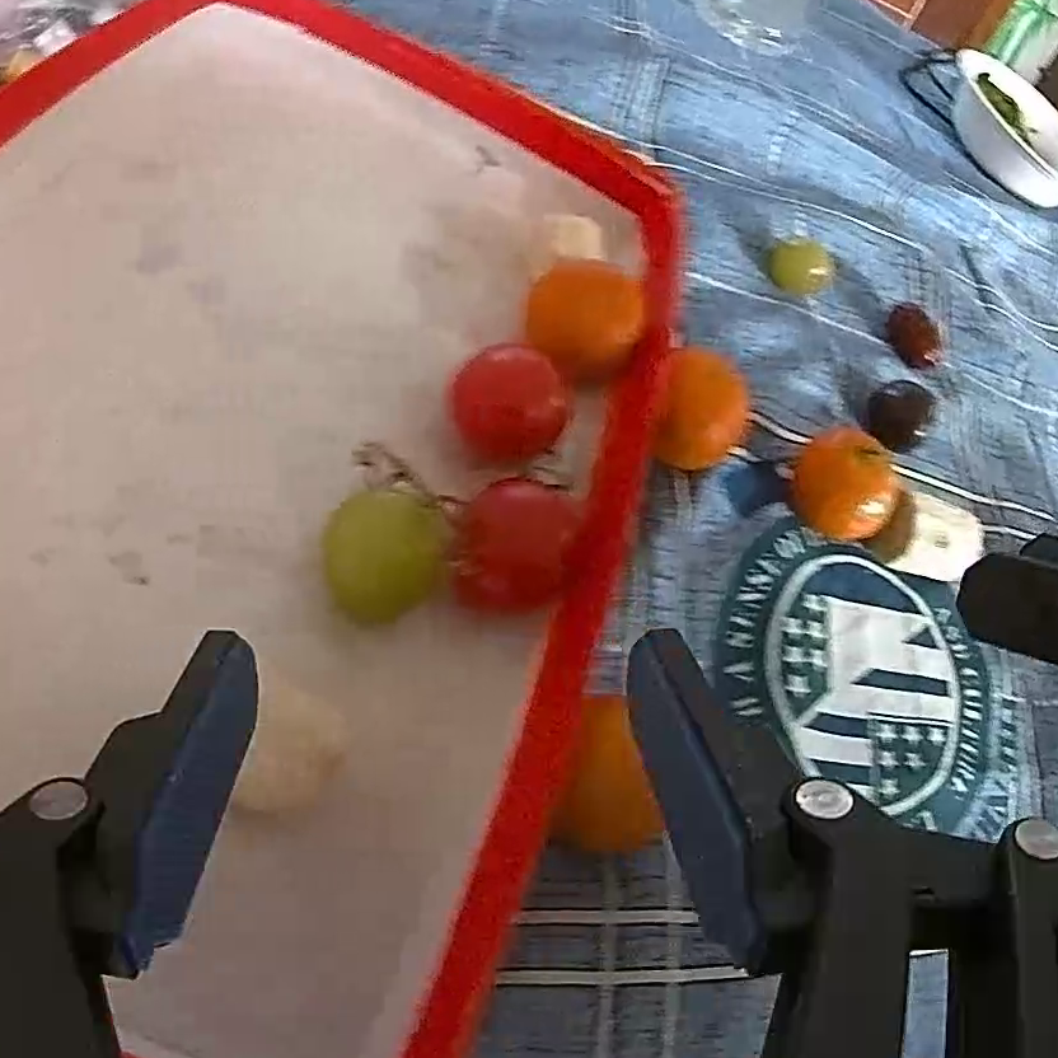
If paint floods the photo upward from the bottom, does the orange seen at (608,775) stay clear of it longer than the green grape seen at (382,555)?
no
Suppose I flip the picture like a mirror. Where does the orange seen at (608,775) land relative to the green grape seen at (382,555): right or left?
left
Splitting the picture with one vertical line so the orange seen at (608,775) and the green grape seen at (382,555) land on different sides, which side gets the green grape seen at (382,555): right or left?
left
